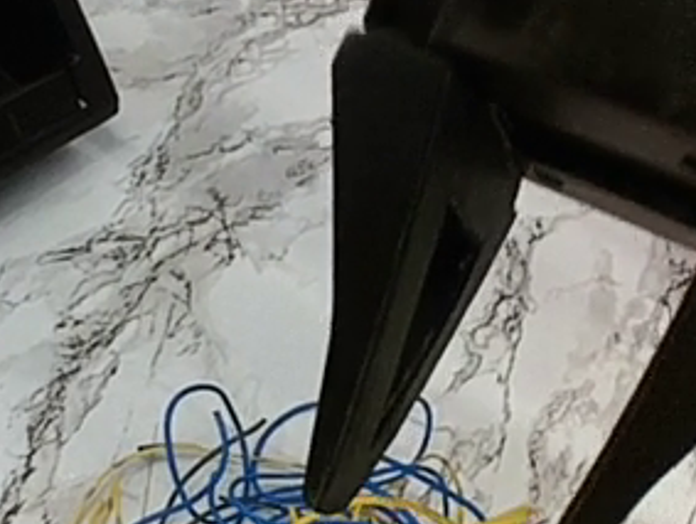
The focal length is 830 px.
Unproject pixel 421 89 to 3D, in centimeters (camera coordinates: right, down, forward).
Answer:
(1.1, -2.5, 11.9)

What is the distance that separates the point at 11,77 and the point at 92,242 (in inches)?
3.85

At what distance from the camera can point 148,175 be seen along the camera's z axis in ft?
1.091

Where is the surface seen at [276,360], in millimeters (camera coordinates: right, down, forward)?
(-25, 35, 297)

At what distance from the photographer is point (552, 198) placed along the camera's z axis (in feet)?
1.228

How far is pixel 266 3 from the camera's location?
1.356ft

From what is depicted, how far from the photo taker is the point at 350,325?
5.14 inches

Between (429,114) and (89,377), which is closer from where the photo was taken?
(429,114)

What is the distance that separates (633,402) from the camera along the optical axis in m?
0.112

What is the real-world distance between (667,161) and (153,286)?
0.732 ft

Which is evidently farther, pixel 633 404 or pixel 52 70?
pixel 52 70

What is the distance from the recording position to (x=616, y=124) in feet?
0.371

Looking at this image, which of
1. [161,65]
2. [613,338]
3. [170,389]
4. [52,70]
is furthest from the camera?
[161,65]

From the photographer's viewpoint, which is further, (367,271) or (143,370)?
(143,370)

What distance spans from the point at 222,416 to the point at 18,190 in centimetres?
12.6

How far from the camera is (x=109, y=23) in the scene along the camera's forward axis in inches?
15.05

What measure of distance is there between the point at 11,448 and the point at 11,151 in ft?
0.355

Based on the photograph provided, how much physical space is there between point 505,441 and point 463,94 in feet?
0.662

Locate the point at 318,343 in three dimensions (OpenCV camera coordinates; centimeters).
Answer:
(-1.1, 3.0, 30.5)

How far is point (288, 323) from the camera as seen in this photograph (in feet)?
1.009

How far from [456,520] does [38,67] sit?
0.792ft

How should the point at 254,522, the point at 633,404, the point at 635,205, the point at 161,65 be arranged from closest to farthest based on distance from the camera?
the point at 633,404 → the point at 635,205 → the point at 254,522 → the point at 161,65

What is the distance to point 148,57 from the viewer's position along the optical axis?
14.72 inches
